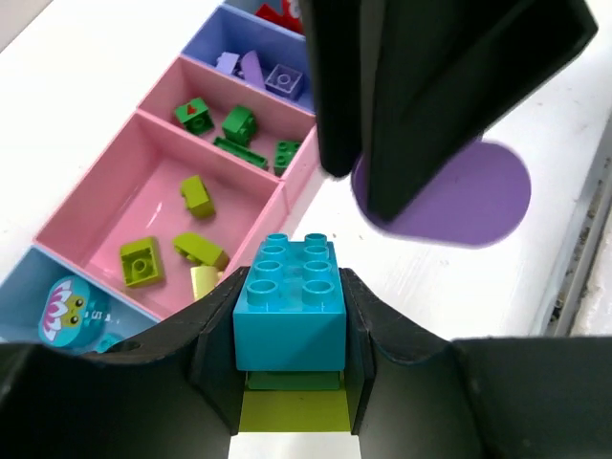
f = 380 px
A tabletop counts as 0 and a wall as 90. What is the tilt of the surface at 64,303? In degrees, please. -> 1
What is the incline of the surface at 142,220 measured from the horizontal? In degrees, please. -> 1
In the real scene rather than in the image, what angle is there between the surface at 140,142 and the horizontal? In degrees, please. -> 88
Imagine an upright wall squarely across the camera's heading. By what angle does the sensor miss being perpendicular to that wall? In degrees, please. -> 19
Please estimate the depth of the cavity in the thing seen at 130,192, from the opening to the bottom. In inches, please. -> 2.7
